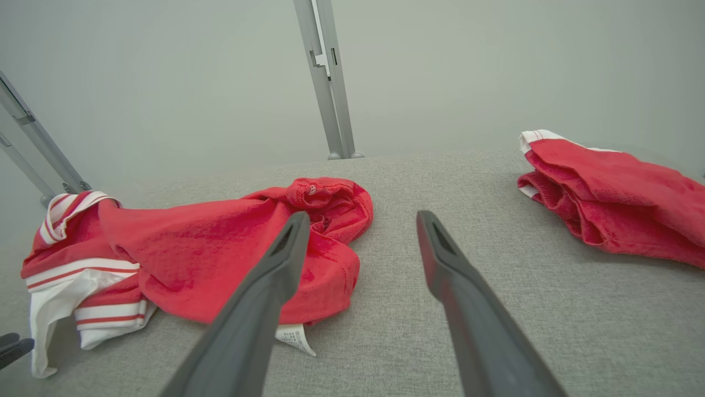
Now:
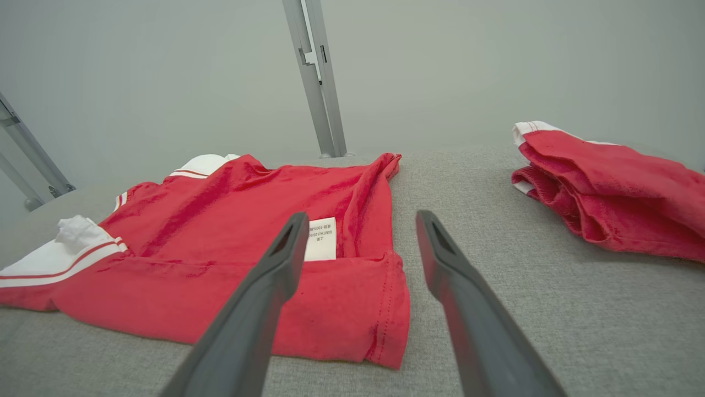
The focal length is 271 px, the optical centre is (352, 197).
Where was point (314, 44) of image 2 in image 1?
[324, 47]
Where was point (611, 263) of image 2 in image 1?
[608, 263]
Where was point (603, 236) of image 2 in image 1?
[601, 239]
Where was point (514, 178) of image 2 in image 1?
[520, 183]
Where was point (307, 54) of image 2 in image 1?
[318, 56]
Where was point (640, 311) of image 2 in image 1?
[632, 308]
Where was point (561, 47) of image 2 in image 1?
[567, 50]
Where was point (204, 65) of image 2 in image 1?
[217, 67]
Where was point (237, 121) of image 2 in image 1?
[248, 120]
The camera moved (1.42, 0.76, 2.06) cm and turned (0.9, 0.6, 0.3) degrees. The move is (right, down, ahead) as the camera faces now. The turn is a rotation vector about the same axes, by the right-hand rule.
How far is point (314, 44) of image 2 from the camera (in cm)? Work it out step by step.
Match in image 1: (324, 47)
Lens distortion: small
Corrected for the turn = (324, 47) rotated by (-0.9, -0.6, -0.3) degrees = (321, 53)
Parallax in y = 53 - 44 = 9 px, too small to triangulate
Depth ≈ 60.2 cm
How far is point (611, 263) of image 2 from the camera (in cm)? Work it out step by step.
Match in image 1: (608, 263)
Lens distortion: too large to triangulate
Depth ≈ 19.4 cm
